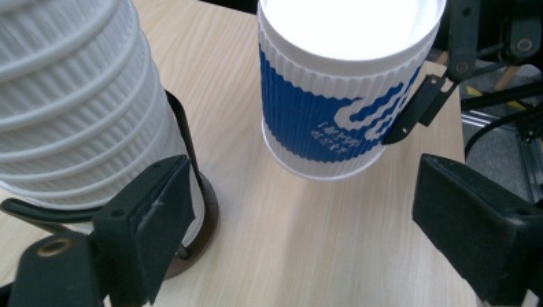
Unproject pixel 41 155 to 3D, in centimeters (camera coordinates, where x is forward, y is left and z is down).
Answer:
(9.5, 7.3, 0.1)

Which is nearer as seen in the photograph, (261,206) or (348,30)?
(348,30)

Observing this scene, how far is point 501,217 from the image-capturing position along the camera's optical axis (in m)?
0.061

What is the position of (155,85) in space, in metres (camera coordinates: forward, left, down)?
(0.127, 0.050, -0.029)

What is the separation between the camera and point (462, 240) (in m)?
0.070

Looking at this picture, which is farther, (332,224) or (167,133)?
(332,224)

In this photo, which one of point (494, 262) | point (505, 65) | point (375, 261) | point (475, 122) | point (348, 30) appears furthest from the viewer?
point (475, 122)

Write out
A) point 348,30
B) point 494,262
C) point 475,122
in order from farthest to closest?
1. point 475,122
2. point 348,30
3. point 494,262

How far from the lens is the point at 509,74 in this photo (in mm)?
1247

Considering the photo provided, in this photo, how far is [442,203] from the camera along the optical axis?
7.7 cm

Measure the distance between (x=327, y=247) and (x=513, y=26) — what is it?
0.672ft

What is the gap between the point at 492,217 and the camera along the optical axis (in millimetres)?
62

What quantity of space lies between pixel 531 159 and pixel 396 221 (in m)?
1.215

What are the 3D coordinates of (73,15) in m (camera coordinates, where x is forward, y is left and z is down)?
(0.076, 0.051, -0.035)

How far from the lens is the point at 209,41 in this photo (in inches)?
15.48

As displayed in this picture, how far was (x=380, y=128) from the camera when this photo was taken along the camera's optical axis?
4.93 inches

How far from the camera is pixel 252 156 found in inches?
12.07

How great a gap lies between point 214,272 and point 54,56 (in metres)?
0.210

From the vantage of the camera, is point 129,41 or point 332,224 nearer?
point 129,41

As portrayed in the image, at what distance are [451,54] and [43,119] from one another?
0.157 metres

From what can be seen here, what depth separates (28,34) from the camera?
0.229ft

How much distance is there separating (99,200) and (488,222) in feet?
0.433

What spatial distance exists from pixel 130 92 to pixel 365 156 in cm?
10.7
